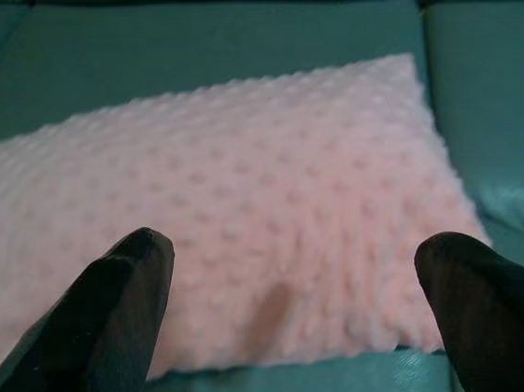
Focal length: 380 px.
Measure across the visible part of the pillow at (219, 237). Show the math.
Actual size: about 18.9 cm
Endpoints: (205, 89), (231, 365)
Size in pixels = sqrt((231 - 205)^2 + (365 - 89)^2) = 277 px
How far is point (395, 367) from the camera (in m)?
0.253
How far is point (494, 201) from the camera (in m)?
0.319
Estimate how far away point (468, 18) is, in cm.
41.9
